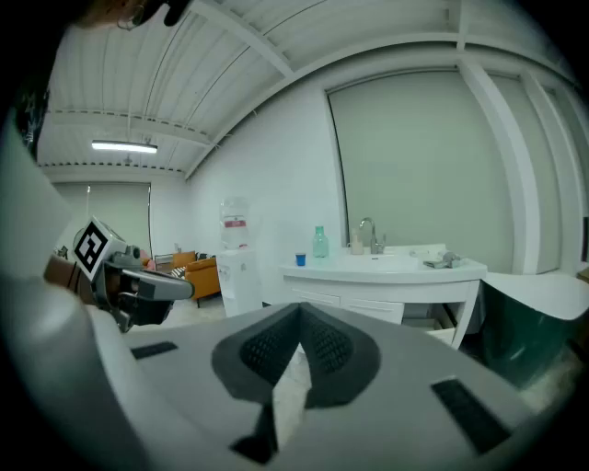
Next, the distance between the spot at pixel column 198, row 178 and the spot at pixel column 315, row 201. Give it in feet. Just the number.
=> 11.0
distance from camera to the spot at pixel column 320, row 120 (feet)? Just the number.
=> 3.6
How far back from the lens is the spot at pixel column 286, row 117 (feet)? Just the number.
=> 4.4
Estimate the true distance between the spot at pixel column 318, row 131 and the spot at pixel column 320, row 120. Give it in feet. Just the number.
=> 0.4
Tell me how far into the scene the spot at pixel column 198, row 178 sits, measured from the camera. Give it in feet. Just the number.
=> 9.5
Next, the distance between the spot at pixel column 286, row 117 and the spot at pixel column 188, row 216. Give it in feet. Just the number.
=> 12.3
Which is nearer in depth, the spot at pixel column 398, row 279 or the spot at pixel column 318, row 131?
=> spot at pixel column 398, row 279
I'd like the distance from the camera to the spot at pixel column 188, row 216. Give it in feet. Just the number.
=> 11.1
